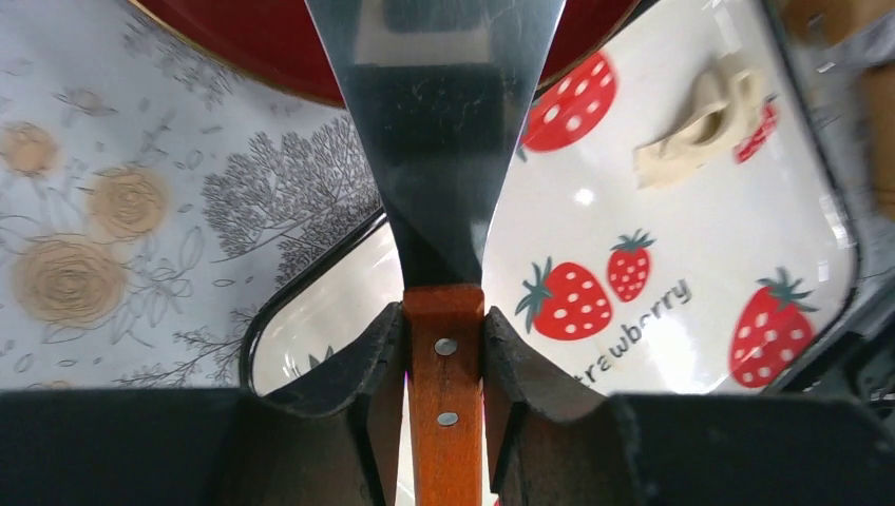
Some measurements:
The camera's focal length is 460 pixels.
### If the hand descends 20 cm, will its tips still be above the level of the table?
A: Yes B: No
B: No

